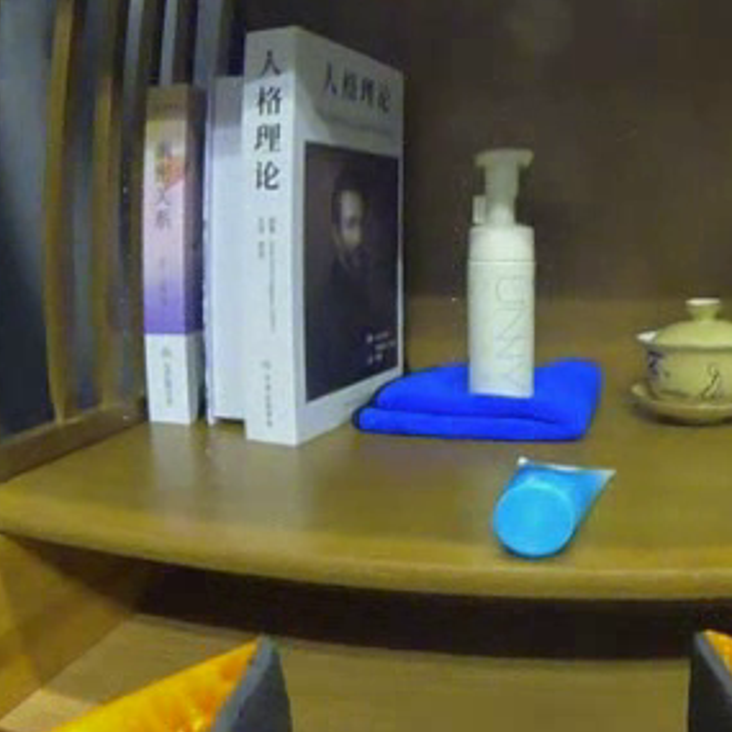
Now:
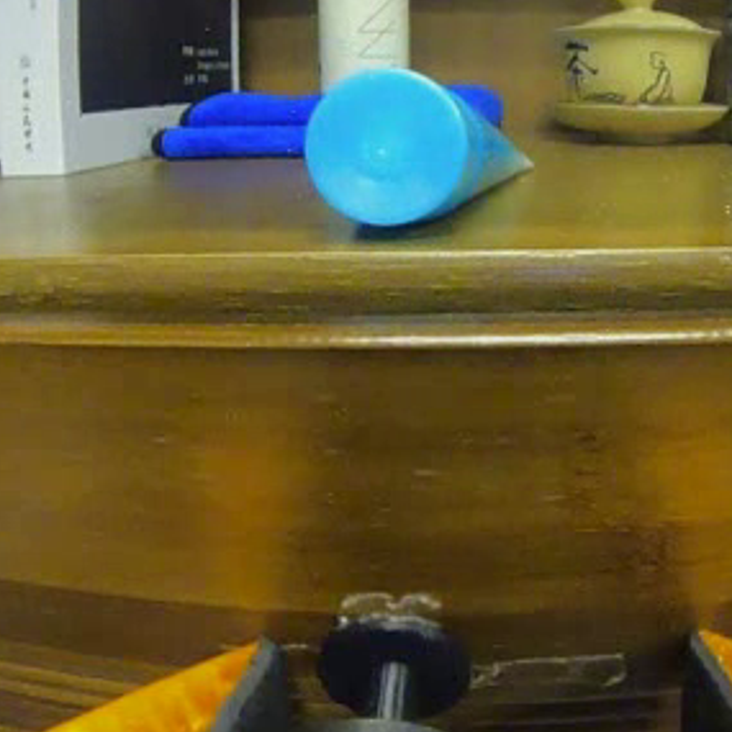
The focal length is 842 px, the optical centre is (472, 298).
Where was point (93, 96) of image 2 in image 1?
[313, 388]
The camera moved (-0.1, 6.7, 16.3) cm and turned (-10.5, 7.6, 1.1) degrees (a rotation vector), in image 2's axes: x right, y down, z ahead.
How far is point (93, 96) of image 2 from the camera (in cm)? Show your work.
Same point in image 1: (313, 388)
Lens distortion: too large to triangulate
Depth ~ 31.7 cm
